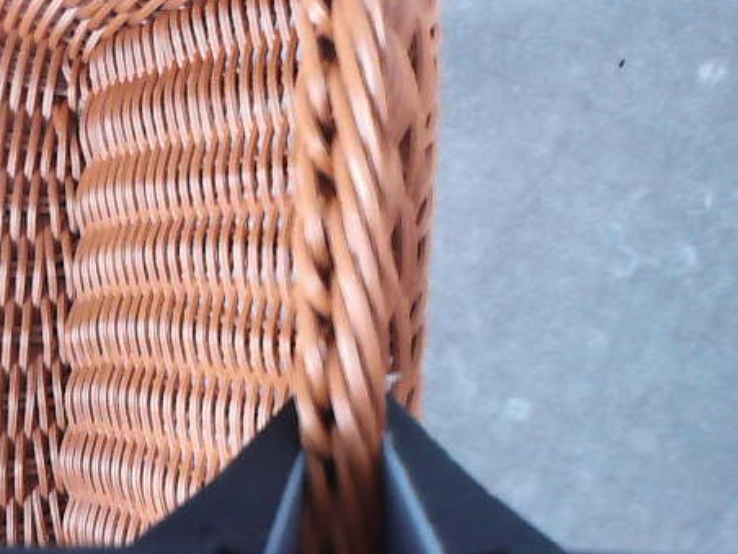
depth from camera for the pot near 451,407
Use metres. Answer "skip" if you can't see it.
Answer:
skip
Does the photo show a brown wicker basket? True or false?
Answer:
True
